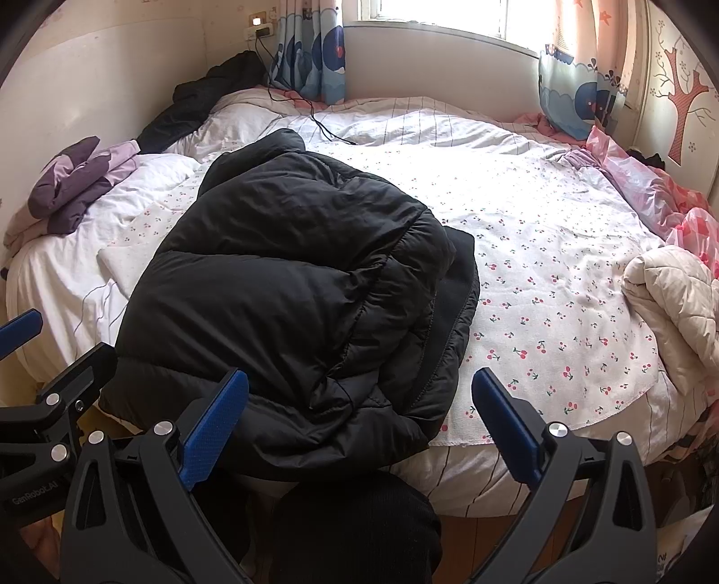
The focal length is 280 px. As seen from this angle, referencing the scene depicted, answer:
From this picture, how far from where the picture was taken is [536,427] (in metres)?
0.069

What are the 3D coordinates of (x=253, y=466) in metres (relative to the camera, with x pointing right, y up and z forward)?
(-0.073, -0.119, 0.160)

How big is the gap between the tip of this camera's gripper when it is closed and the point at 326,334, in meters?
0.084

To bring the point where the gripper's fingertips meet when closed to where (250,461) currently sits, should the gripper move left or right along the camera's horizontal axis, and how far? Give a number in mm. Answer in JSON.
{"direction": "left", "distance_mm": 74}

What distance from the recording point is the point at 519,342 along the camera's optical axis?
33.4 cm

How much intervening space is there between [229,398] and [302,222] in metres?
0.199

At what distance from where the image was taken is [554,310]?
14.17 inches

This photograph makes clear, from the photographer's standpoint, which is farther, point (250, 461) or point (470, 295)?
point (470, 295)

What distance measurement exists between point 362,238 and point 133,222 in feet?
1.994

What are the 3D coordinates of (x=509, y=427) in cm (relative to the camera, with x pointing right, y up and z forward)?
(5.2, -4.4, 7.7)

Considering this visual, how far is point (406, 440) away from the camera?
216 mm

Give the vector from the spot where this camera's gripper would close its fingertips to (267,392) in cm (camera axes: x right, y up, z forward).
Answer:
(-6.5, -3.2, 5.5)

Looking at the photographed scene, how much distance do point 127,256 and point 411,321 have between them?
55.3 cm

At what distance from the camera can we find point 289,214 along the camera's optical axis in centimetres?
26.3

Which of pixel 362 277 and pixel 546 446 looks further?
pixel 362 277

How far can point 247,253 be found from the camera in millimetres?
258

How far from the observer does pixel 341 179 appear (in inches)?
12.56

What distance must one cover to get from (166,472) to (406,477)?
0.962ft

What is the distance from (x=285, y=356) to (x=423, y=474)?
0.216 metres

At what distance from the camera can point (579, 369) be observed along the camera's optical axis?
29.9 cm

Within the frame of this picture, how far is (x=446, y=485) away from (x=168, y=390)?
303 millimetres

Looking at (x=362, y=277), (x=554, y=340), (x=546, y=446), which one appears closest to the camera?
(x=546, y=446)

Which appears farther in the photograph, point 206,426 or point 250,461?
point 250,461

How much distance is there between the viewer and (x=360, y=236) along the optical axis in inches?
10.15

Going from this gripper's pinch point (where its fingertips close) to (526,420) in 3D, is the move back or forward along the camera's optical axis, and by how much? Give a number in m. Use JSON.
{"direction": "back", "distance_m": 0.056}

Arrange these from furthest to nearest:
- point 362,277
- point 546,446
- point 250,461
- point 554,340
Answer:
point 554,340
point 362,277
point 250,461
point 546,446

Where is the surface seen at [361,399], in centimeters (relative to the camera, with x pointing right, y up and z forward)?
(0.3, -7.9, 20.8)
